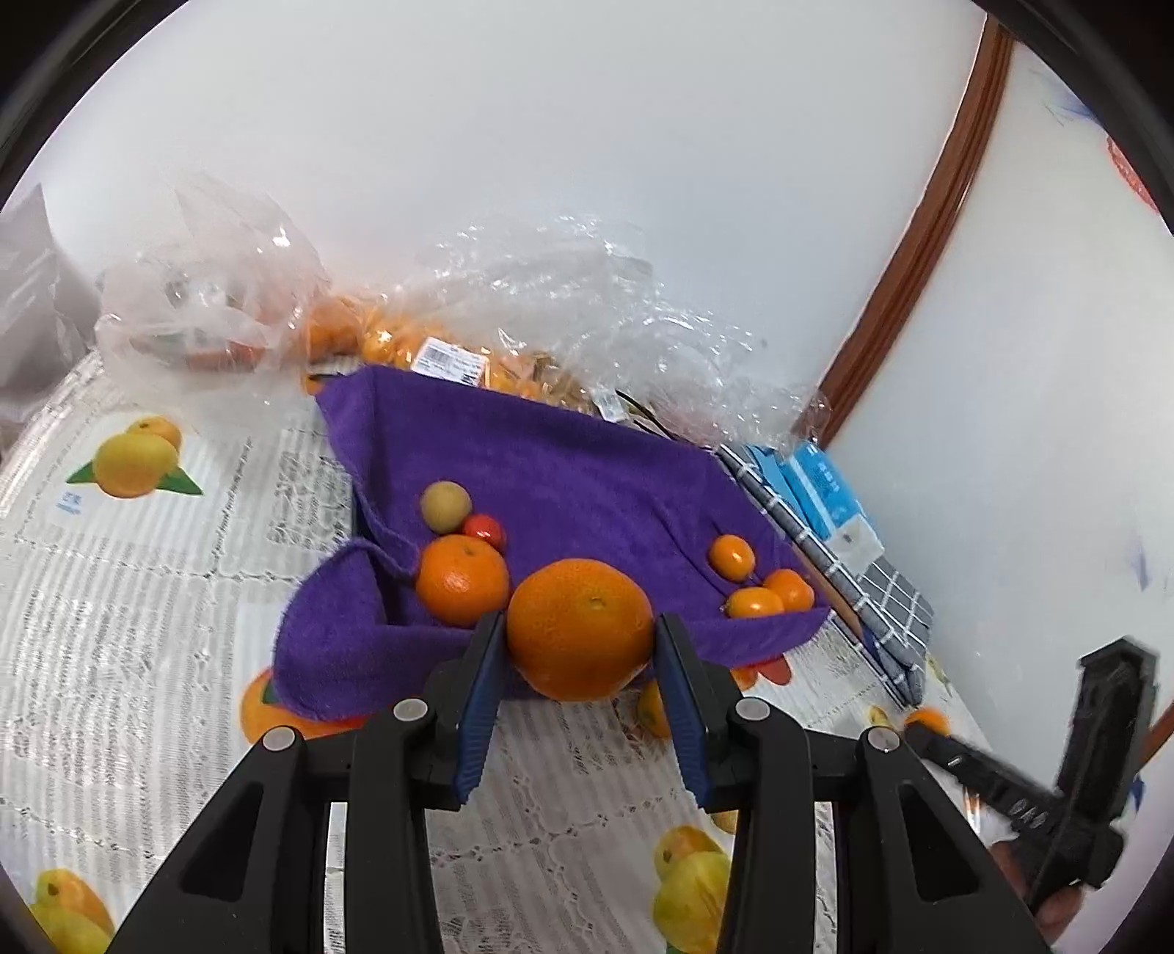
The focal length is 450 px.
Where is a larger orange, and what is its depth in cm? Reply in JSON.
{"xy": [577, 617], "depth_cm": 10.8}
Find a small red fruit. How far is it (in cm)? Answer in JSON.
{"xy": [478, 525], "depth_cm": 22.0}
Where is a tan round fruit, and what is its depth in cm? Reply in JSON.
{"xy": [446, 501], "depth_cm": 21.9}
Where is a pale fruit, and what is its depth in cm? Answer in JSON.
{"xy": [706, 875], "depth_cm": 14.0}
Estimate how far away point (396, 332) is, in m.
0.342
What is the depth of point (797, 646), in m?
0.302
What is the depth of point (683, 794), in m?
0.175
